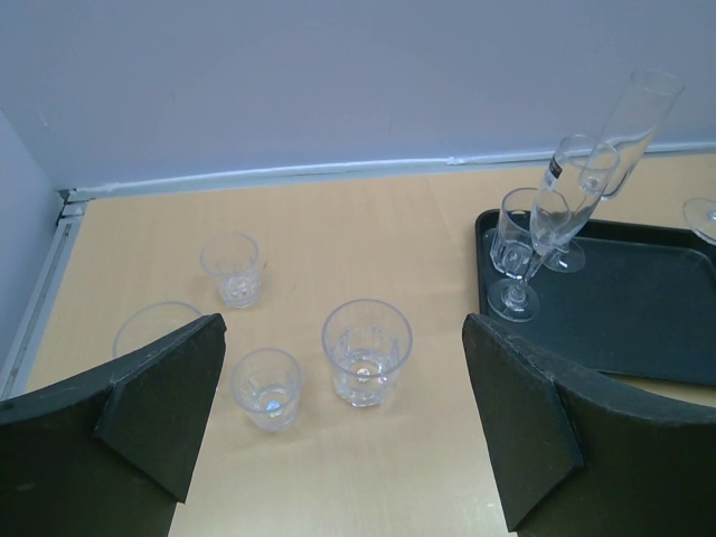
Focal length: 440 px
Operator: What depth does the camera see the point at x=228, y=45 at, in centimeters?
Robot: Roughly 54.5 centimeters.
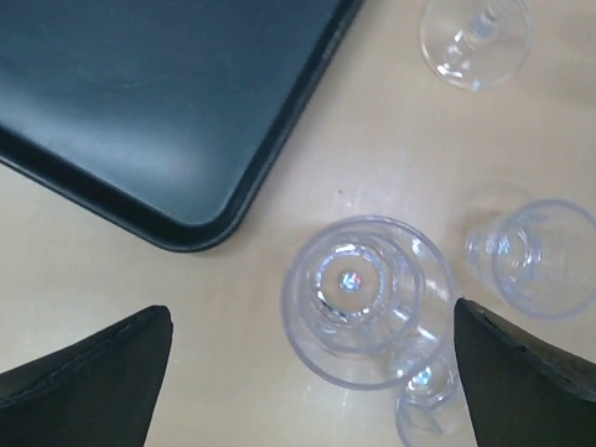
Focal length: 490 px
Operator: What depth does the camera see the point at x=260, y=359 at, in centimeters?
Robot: Roughly 31.9 centimeters.
